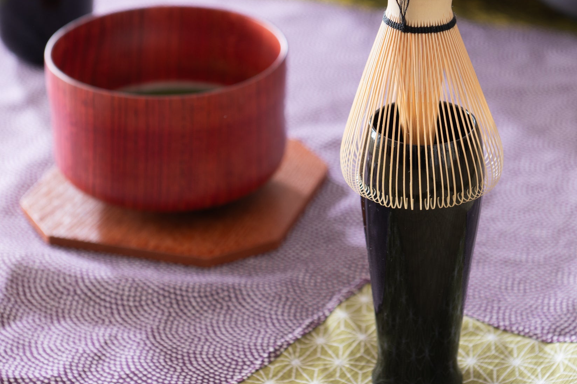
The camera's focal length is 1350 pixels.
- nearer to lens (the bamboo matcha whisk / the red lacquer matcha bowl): bamboo matcha whisk
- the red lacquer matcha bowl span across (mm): 101
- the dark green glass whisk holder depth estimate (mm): 494
